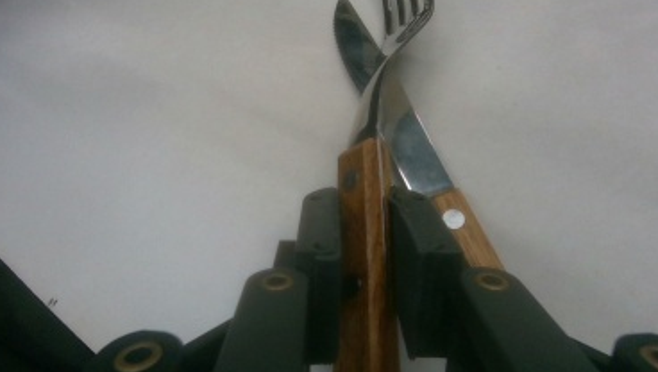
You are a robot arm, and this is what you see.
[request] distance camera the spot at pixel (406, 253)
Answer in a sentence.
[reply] I'd estimate 7.3 centimetres.
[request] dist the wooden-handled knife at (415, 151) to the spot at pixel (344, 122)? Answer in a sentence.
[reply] It comes to 4.1 centimetres.
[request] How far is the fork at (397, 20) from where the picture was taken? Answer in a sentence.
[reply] It's about 15.5 centimetres away.
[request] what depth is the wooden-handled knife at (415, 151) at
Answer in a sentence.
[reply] It's roughly 10.7 centimetres from the lens.
